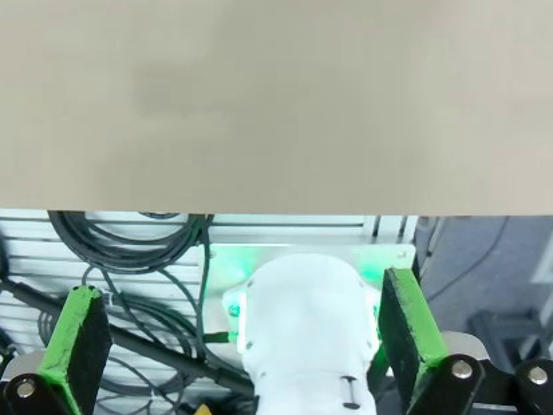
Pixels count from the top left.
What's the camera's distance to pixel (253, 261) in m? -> around 0.536 m
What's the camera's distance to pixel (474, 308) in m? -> around 1.755 m
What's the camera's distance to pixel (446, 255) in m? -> around 1.596 m
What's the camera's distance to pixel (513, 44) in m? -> around 0.261 m
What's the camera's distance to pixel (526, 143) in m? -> around 0.301 m
